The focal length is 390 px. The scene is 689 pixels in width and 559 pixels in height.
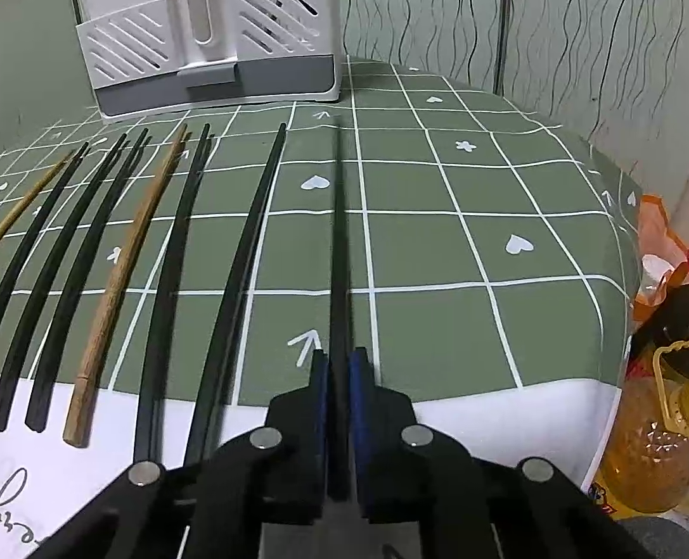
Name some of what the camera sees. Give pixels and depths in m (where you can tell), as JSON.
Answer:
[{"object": "dark bottle", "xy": [682, 321]}, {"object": "black chopstick", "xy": [339, 233], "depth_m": 0.178}, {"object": "oil jug", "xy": [655, 435]}]

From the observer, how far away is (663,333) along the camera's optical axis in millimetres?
388

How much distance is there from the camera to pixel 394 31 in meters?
0.538

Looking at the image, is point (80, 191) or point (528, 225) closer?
point (528, 225)

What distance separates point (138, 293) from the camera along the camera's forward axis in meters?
0.154

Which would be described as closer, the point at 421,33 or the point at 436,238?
the point at 436,238

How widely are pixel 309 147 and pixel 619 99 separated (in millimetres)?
579

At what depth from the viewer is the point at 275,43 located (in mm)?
265

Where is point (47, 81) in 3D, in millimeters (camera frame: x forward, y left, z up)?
(594, 662, 441)

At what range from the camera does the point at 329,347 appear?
0.137 meters

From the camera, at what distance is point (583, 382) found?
12.1cm

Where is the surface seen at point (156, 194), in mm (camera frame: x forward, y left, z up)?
(204, 109, 49)

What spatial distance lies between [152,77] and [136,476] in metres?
0.337

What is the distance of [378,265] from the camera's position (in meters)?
0.164

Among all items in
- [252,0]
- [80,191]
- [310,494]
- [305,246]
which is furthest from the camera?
[252,0]

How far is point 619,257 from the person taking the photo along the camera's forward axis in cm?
17.4

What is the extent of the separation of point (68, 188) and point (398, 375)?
0.254 metres

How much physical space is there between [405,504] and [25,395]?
0.150 meters
